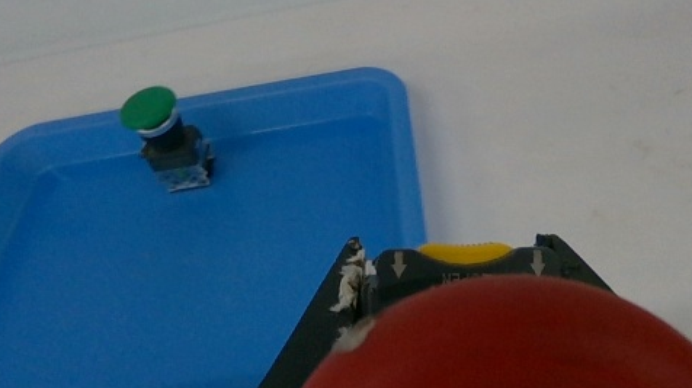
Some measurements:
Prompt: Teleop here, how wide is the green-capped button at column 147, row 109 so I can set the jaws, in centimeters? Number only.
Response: 3.4

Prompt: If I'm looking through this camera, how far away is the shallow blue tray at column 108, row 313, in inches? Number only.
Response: 14.3

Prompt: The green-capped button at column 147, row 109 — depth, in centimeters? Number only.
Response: 37.5

